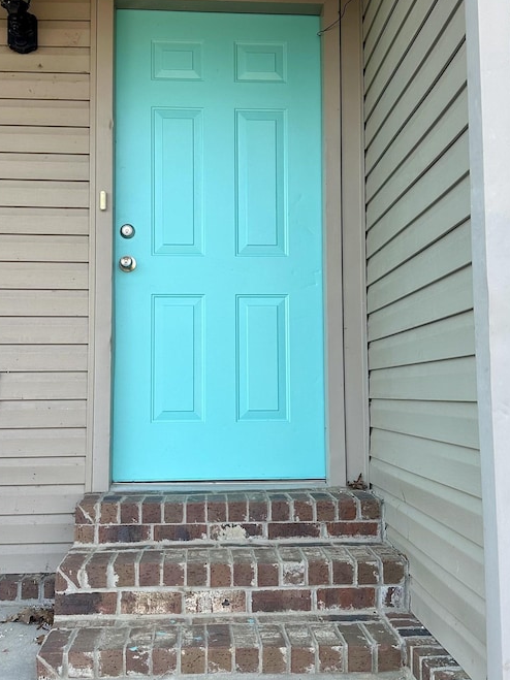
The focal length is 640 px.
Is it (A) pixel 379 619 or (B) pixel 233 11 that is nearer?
(A) pixel 379 619

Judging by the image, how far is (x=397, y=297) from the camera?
2162mm

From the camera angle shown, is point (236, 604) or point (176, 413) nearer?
point (236, 604)

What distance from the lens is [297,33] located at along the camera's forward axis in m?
2.69

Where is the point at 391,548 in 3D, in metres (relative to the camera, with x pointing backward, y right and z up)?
(-2.19, 0.46, -0.71)

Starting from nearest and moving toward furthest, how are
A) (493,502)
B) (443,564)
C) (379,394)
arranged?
(493,502)
(443,564)
(379,394)

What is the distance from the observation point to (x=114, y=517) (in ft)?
7.32

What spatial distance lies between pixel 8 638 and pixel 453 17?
2256mm

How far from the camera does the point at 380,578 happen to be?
2.06m

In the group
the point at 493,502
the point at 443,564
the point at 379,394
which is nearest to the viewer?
the point at 493,502

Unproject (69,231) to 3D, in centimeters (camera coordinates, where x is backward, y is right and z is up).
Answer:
(-252, -73, 43)

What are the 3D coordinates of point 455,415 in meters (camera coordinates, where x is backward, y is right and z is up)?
(-1.67, 0.52, -0.20)

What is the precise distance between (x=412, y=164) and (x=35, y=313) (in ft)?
4.97

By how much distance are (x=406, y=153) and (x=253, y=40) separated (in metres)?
1.03

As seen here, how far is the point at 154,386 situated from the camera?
8.42 feet

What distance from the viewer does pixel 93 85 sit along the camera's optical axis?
8.35 feet

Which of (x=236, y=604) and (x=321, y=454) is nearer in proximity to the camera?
(x=236, y=604)

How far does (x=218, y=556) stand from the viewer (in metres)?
2.11

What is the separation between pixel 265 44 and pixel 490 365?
6.13 ft

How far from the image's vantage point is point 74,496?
2464 millimetres

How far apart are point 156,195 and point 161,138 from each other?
0.24 metres

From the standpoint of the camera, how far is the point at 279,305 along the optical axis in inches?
103

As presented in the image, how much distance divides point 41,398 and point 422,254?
1530mm
